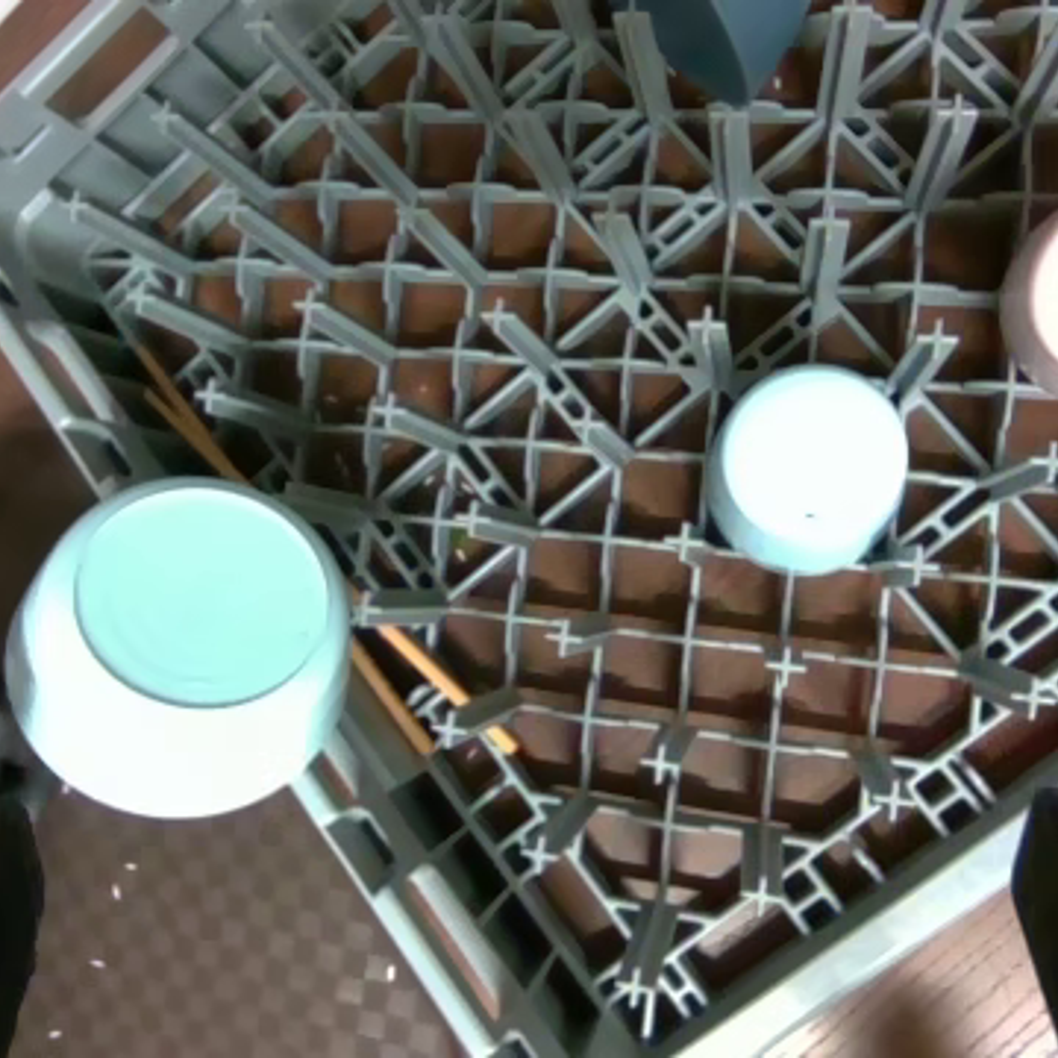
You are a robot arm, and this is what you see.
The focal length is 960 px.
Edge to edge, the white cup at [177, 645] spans 4 in.
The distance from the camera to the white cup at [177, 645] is 12 in.
